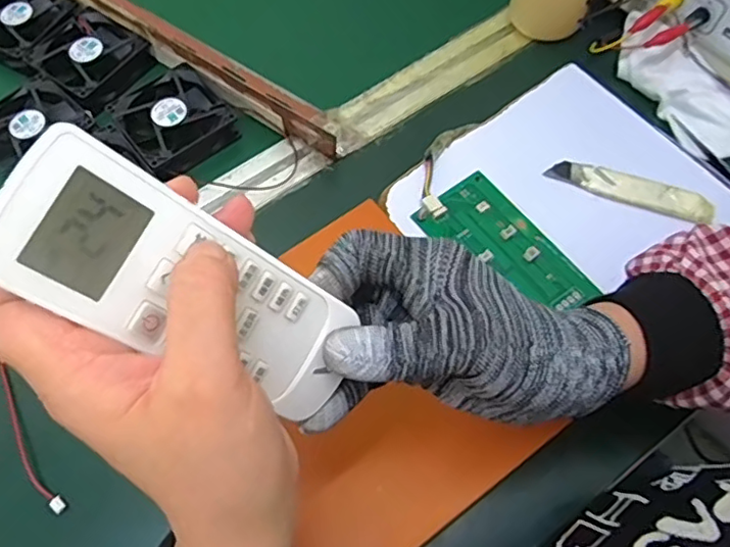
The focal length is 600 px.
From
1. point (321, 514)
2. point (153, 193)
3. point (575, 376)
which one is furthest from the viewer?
point (321, 514)

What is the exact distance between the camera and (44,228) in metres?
0.186

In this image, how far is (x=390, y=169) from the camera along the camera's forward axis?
1.710ft

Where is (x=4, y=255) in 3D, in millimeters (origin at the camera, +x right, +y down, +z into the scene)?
(-112, -6, 180)

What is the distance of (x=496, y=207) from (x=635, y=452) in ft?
0.597

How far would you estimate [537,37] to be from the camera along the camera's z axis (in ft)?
1.750

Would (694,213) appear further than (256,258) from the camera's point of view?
Yes

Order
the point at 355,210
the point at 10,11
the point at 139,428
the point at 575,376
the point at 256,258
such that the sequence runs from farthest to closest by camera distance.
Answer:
the point at 10,11, the point at 355,210, the point at 575,376, the point at 256,258, the point at 139,428

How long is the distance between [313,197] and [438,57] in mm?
163

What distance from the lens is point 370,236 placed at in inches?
11.04

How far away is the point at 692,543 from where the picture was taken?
266mm

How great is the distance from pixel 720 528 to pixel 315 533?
201mm

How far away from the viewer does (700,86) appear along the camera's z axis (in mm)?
489

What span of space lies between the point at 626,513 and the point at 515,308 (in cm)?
12.4

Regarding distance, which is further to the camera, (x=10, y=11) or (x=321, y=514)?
(x=10, y=11)

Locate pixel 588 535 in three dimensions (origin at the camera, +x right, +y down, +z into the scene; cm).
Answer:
(10.9, 12.8, 30.3)

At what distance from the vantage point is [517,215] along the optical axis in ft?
1.439

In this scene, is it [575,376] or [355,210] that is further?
[355,210]

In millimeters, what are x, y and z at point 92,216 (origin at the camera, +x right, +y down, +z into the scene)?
(-91, -19, 195)

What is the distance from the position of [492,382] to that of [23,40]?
1.654ft

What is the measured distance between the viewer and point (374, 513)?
35.8 cm

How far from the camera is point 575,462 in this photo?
37.8cm

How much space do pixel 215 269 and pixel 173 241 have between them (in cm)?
2.6
